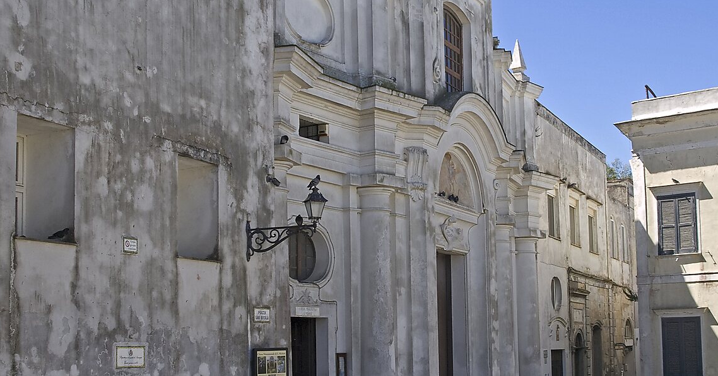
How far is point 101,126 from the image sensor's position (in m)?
10.4

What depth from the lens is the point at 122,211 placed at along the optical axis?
1061 centimetres

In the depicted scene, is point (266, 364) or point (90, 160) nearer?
point (90, 160)

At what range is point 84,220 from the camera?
10.1 meters

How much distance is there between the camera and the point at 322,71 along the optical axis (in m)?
15.8

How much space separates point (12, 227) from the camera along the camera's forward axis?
925 centimetres

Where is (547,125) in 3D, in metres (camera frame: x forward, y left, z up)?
(28.29, -5.28, 1.75)

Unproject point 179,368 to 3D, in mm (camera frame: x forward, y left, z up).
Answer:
(11226, 1992, -2009)

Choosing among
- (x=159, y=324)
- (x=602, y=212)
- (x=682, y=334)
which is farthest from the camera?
(x=602, y=212)

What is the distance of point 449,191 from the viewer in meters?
20.5

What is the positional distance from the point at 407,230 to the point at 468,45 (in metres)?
5.54

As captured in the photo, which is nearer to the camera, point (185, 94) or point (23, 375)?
point (23, 375)

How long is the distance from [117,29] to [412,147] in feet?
28.2

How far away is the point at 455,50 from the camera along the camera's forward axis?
21343 mm

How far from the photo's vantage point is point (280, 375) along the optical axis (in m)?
12.9

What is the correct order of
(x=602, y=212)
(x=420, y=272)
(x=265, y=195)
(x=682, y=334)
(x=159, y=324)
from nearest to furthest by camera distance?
(x=159, y=324)
(x=265, y=195)
(x=420, y=272)
(x=682, y=334)
(x=602, y=212)

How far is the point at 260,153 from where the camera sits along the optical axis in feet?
42.8

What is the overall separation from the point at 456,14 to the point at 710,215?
7161 millimetres

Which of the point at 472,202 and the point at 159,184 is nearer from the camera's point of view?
the point at 159,184

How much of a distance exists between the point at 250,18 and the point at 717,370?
46.1 ft

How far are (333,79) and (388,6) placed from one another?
8.29ft

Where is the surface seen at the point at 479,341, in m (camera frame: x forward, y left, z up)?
(20.98, -2.50, -3.18)

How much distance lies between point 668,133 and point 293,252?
1070 cm
